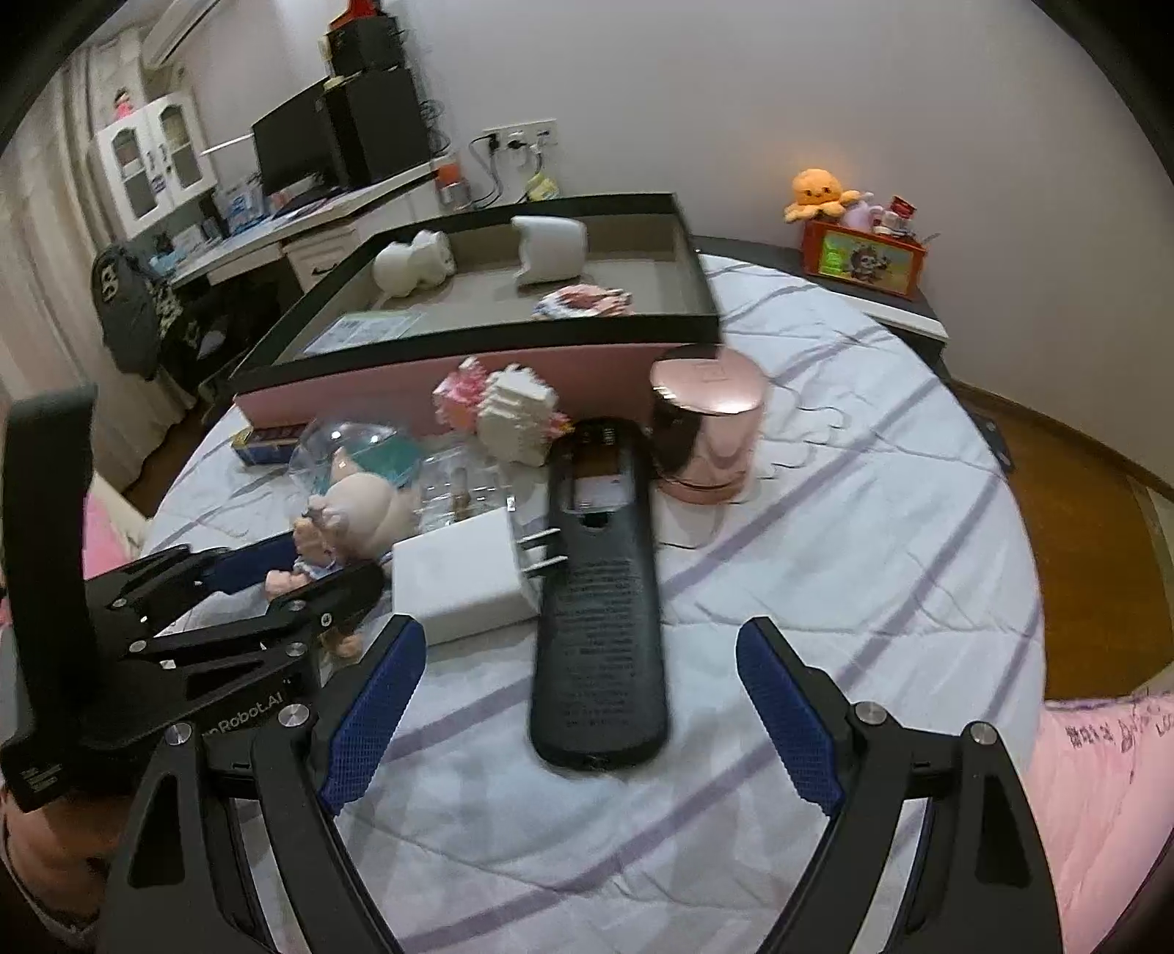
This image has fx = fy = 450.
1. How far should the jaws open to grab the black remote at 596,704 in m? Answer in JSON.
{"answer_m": 0.040}
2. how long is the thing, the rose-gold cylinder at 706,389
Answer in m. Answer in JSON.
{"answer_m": 0.064}
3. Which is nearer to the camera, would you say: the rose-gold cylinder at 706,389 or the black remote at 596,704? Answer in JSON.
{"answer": "black remote"}
